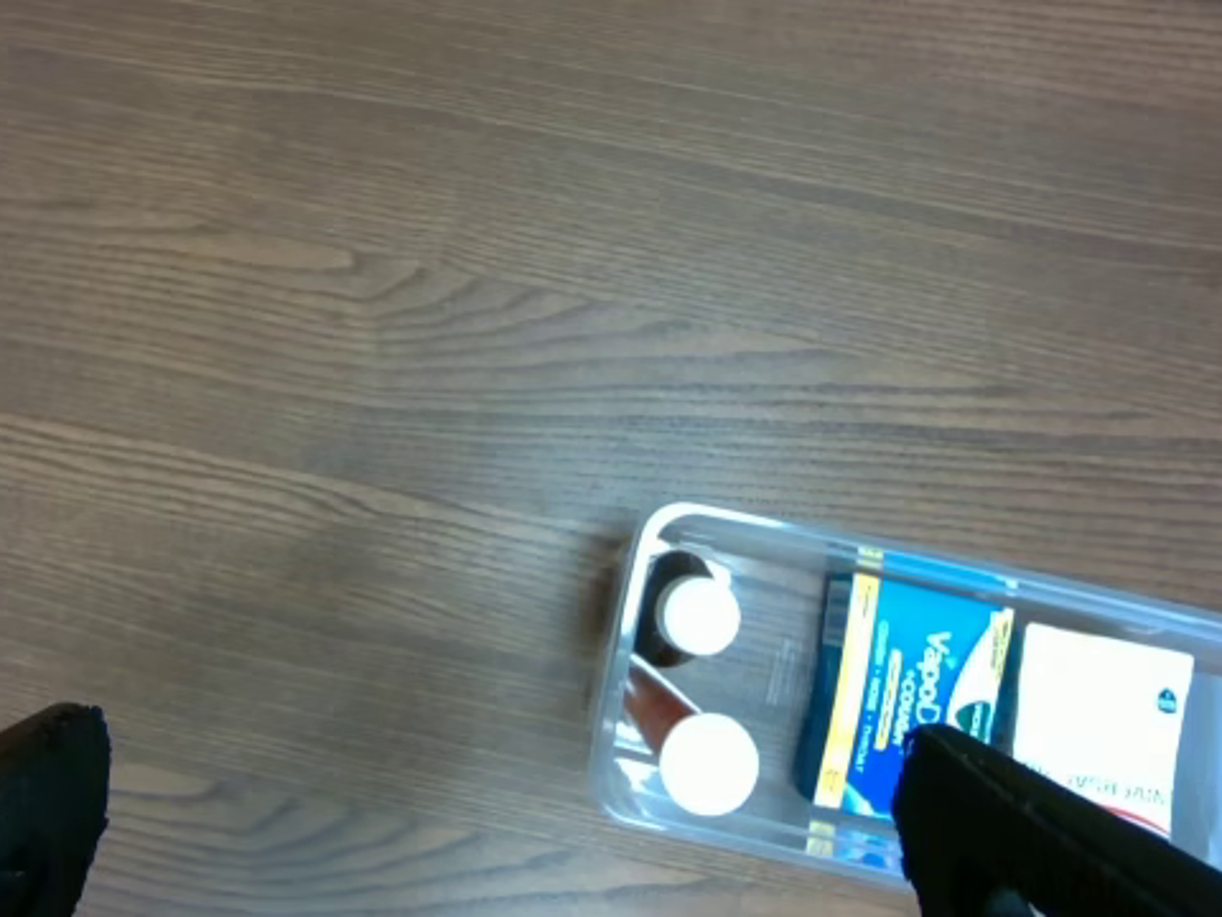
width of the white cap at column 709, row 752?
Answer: 3.3 centimeters
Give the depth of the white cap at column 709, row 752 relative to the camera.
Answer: 28.7 centimeters
